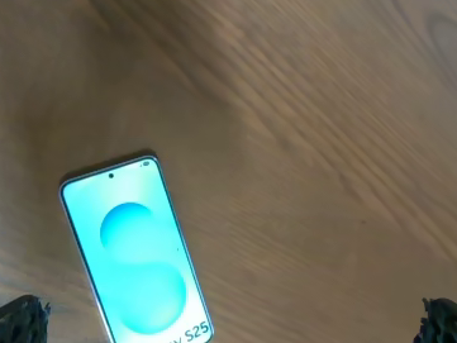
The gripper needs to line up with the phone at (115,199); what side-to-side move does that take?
left 0.079 m
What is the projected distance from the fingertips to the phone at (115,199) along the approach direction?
about 0.172 m
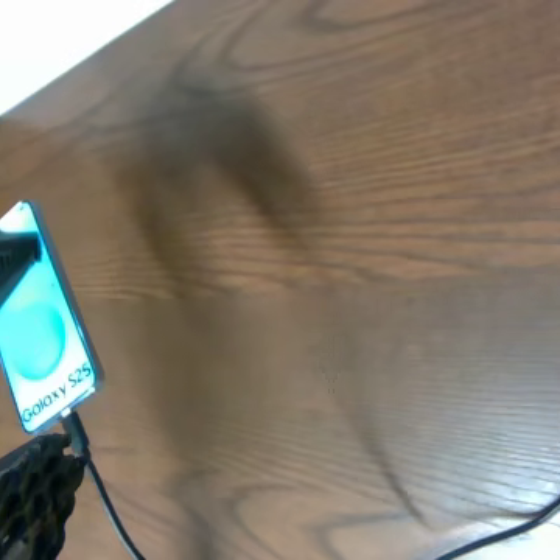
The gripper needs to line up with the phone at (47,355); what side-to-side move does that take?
left 0.160 m
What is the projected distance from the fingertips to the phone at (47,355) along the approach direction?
about 0.191 m
